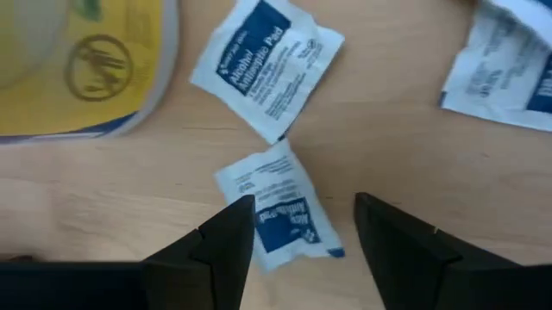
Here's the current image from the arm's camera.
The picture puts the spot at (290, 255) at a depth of 11.9cm.
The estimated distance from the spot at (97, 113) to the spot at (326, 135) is 8.8cm.
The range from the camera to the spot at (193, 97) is 12.8cm.
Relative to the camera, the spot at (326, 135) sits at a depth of 11.0cm.
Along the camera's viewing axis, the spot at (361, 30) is 10.0cm out.
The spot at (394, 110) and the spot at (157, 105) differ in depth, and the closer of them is the spot at (394, 110).
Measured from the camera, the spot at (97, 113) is 10.5cm away.
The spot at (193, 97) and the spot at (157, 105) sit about 2.1cm from each other.
